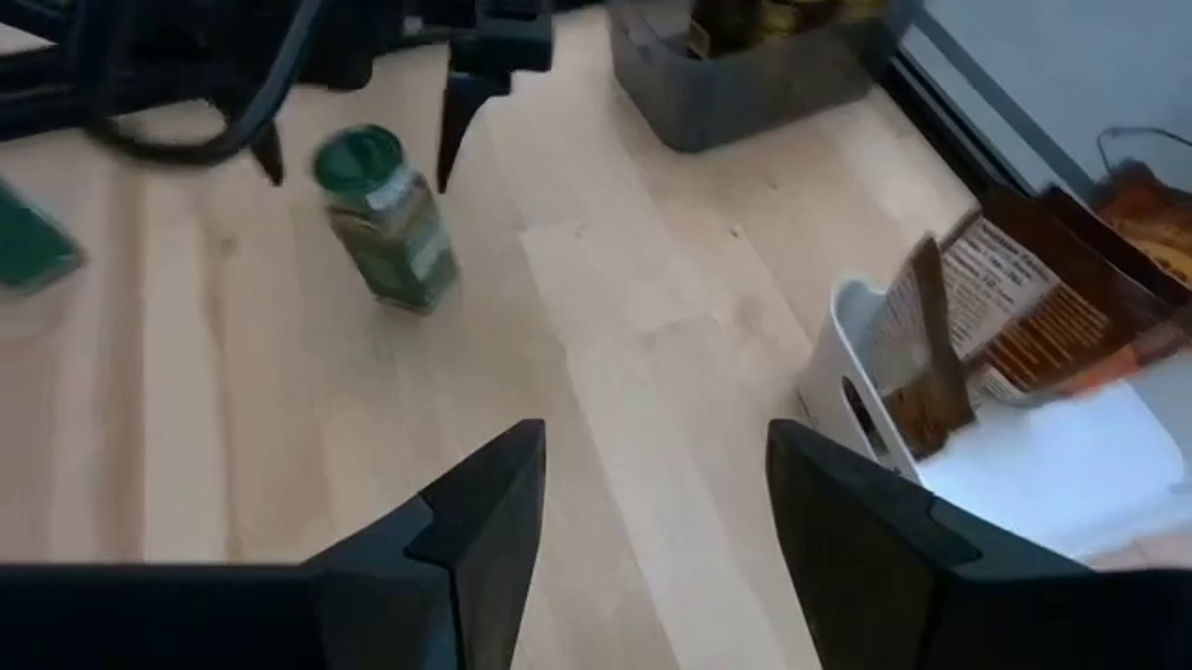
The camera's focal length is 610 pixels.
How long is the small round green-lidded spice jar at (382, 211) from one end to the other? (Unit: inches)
about 4.4 in
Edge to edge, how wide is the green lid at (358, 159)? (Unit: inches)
about 1.7 in
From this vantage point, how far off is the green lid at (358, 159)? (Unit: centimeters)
about 28.8 cm
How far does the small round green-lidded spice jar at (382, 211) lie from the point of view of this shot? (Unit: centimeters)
about 29.3 cm
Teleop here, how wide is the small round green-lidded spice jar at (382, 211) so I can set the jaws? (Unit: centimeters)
about 5.2 cm
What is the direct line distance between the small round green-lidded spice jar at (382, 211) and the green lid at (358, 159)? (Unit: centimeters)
about 2.6 cm
